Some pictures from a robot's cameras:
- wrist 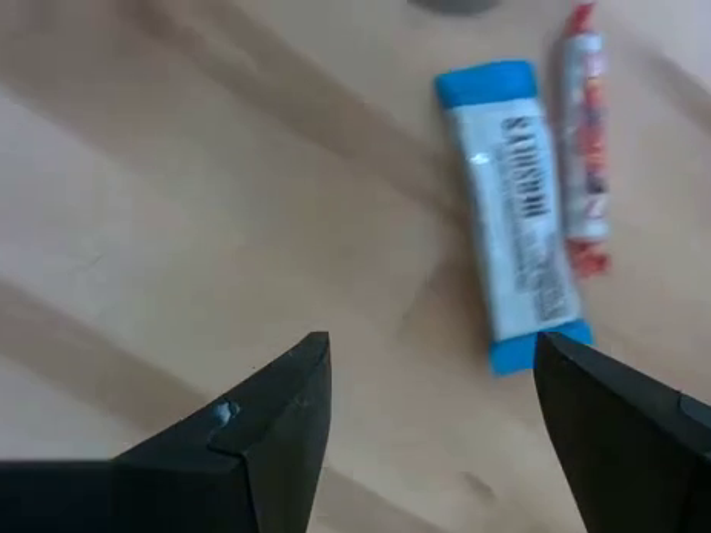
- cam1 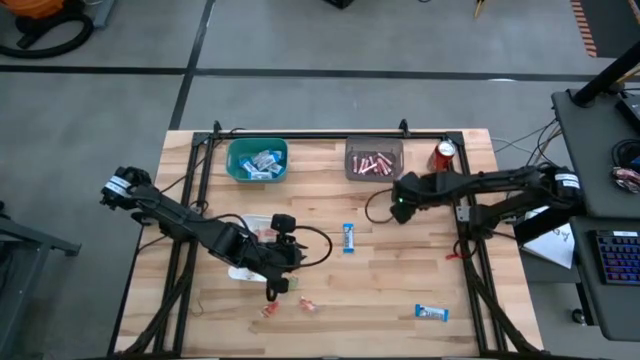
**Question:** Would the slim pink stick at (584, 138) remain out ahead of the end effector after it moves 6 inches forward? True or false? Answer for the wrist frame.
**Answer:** False

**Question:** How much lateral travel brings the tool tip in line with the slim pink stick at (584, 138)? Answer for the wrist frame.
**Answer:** Right by 1.9 inches

